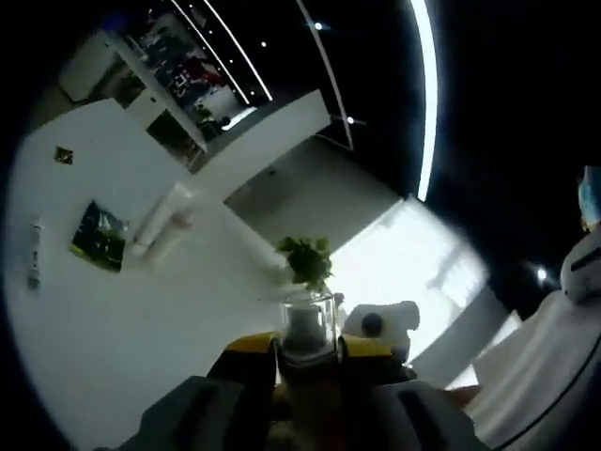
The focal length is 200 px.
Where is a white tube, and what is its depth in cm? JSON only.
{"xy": [161, 217], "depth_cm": 29.3}
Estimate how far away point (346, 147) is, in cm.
312.8
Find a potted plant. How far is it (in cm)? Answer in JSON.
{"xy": [306, 261], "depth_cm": 113.3}
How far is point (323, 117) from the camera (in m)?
2.571
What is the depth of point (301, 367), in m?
0.085
